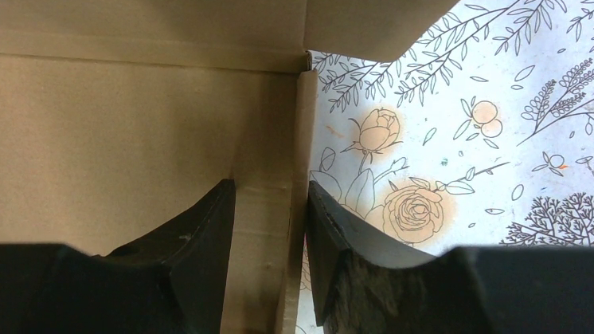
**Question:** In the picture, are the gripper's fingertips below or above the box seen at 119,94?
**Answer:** below

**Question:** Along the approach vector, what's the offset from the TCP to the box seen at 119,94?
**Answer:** approx. 1.4 inches

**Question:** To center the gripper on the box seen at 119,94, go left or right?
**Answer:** left

